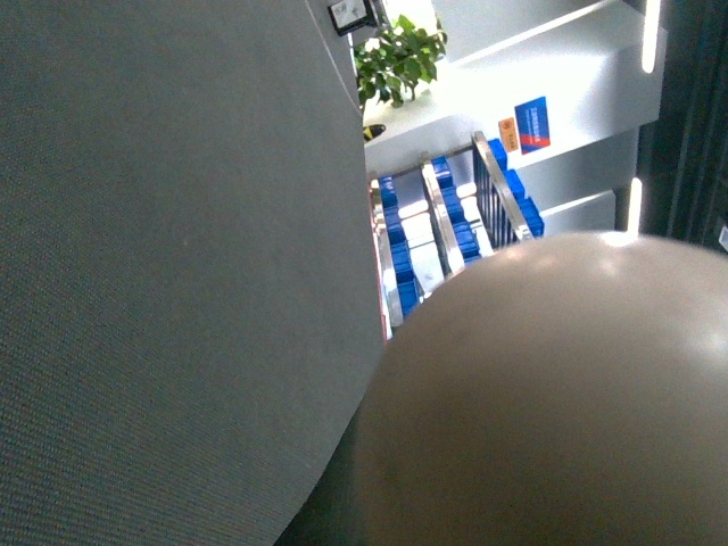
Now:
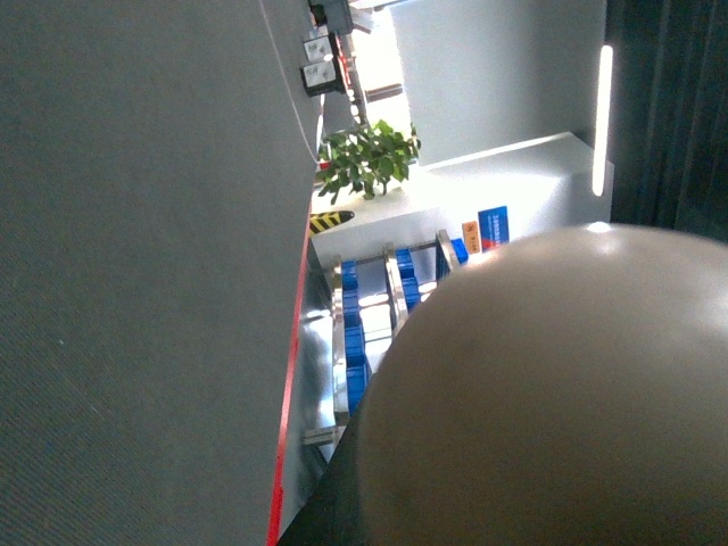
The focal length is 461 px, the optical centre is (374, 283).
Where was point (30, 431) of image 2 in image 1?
[286, 506]
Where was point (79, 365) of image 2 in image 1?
[291, 445]
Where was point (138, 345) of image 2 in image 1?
[310, 405]
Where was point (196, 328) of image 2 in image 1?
[331, 363]
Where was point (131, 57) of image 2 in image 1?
[241, 142]
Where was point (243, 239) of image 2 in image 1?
[336, 252]
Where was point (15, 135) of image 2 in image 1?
[219, 293]
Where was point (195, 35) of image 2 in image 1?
[263, 64]
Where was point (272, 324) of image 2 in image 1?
[367, 319]
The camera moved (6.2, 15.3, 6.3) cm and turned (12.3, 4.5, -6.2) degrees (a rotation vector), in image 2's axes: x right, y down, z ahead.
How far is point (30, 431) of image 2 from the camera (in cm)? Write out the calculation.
In image 1: (286, 506)
Lens distortion: small
Corrected for the turn = (286, 506) rotated by (-12.3, -4.5, 6.2) degrees = (198, 636)
Disparity in y = 636 − 431 = 205 px
Pixels from centre = 636 − 283 = 353 px
Depth = (focal length × move down − pixels from centre × move ahead) ÷ disparity = (461 × 15.3 − 353 × 6.3) ÷ 205 = (7053.3 − 2223.9) ÷ 205 = 4829.4 ÷ 205 = 23.6 cm
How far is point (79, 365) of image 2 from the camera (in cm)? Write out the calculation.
In image 1: (291, 445)
Lens distortion: small
Corrected for the turn = (291, 445) rotated by (-12.3, -4.5, 6.2) degrees = (217, 558)
Disparity in y = 558 − 365 = 193 px
Pixels from centre = 558 − 283 = 275 px
Depth = (focal length × move down − pixels from centre × move ahead) ÷ disparity = (461 × 15.3 − 275 × 6.3) ÷ 193 = (7053.3 − 1732.5) ÷ 193 = 5320.8 ÷ 193 = 27.6 cm
